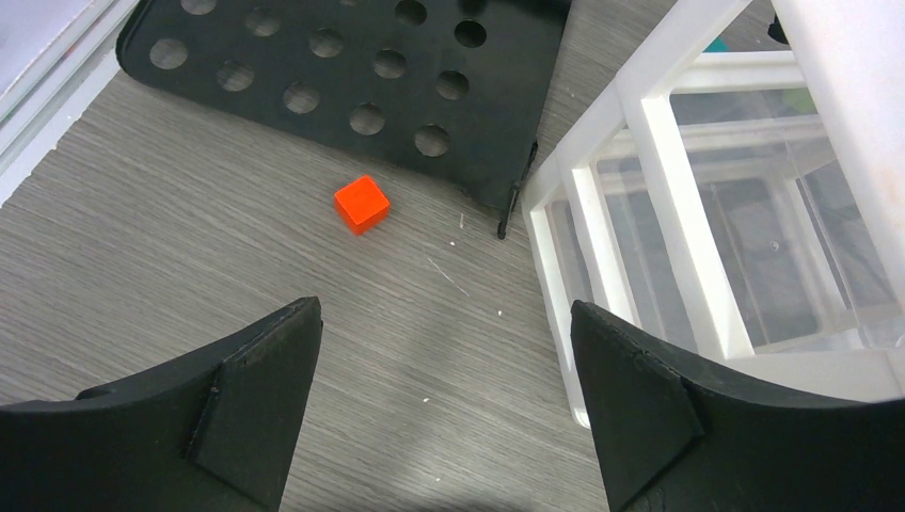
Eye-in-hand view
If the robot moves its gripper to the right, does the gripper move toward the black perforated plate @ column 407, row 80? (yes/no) No
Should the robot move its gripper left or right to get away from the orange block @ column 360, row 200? Right
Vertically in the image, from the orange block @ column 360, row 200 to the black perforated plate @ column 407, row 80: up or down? Up
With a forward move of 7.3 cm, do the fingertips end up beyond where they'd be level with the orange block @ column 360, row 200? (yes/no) No
